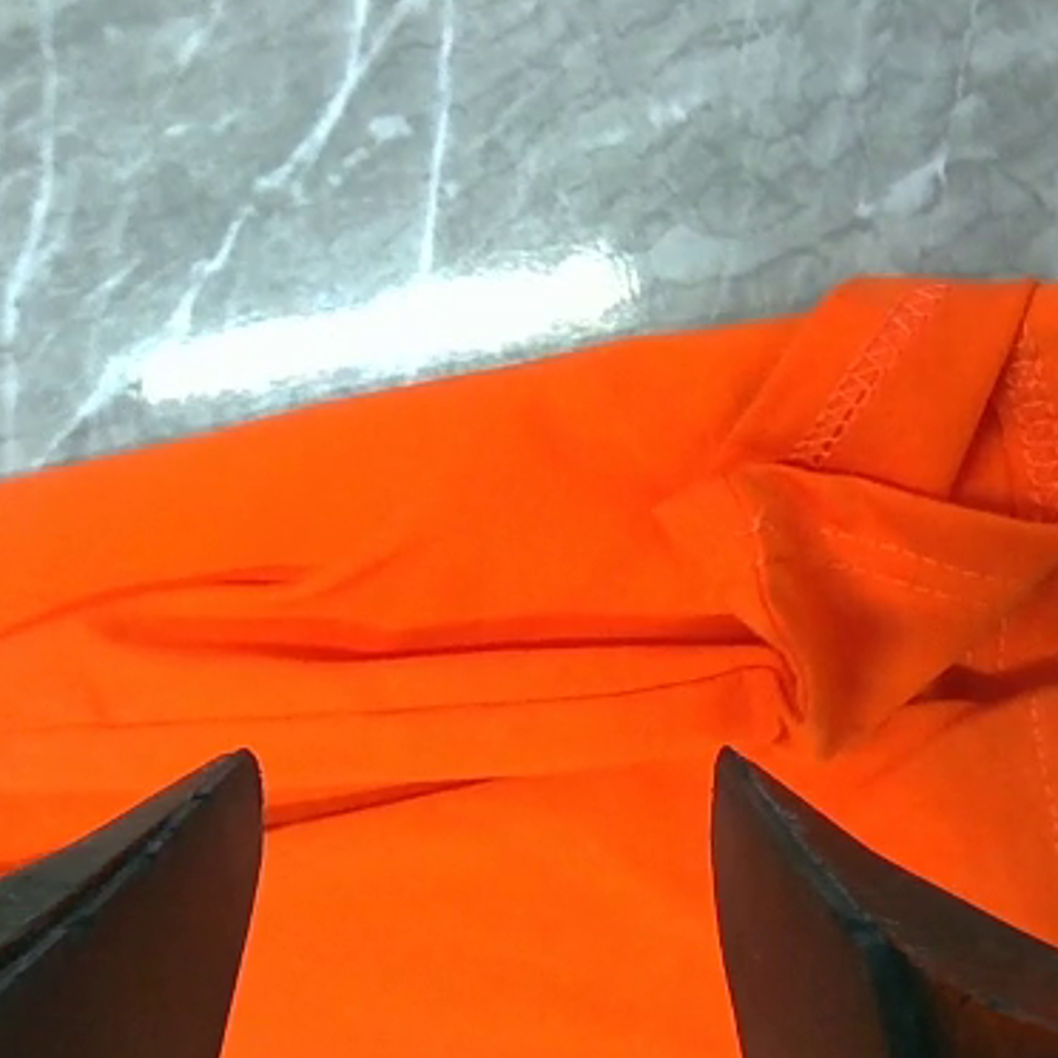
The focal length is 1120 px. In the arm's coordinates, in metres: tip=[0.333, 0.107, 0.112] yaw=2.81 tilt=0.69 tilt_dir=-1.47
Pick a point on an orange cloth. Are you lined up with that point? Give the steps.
Orange cloth: at (487, 607)
Where the gripper would land, going straight down: (647, 624)
Error right in the picture ≈ -0.034 m
Error up in the picture ≈ 0.002 m
Picture right, in the arm's axes = (cos(yaw), sin(yaw)) = (cos(2.81), sin(2.81)) = (-0.946, 0.326)
Picture up, in the arm's axes = (-sin(yaw), cos(yaw)) = (-0.326, -0.946)
Move = error right × picture right + error up × picture up = -0.034 × (-0.946, 0.326) + 0.002 × (-0.326, -0.946) = (0.032, -0.013) m
New position = tip + move = (0.333, 0.107) + (0.032, -0.013) = (0.365, 0.094) m
Distance to move = √(0.032² + (-0.013)²) = 0.035 m
Lined up (within 0.02 m)? 0.035 ≥ 0.02, so no
